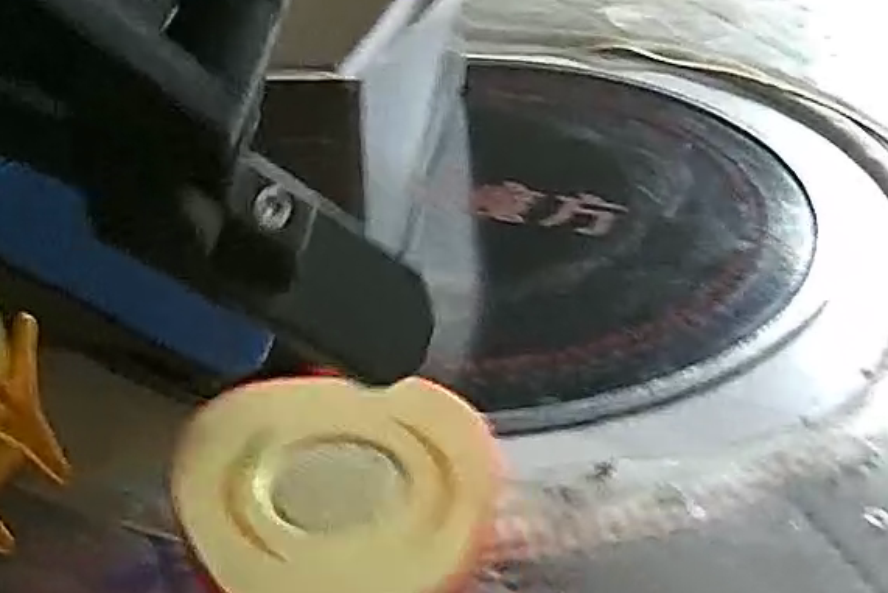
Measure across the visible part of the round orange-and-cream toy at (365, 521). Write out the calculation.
Actual size ≈ 4.9 cm
Edge pixels: (178, 521), (492, 521)
Size in pixels = 492 − 178 = 314 px
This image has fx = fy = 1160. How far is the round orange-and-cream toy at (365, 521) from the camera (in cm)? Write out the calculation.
Distance from the camera = focal length × actual size ÷ size in pixels = 1160 × 4.9 ÷ 314 = 18.1 cm
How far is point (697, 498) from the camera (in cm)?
22.3
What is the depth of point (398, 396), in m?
0.190
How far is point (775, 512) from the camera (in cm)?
21.9
